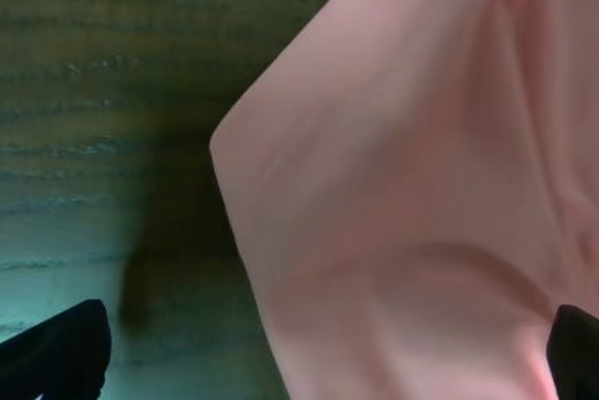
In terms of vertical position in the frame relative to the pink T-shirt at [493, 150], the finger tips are further down.
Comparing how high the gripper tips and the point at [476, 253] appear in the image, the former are lower.
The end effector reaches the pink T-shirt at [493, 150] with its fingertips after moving 4.3 cm to the right, 2.8 cm up and 3.8 cm forward.
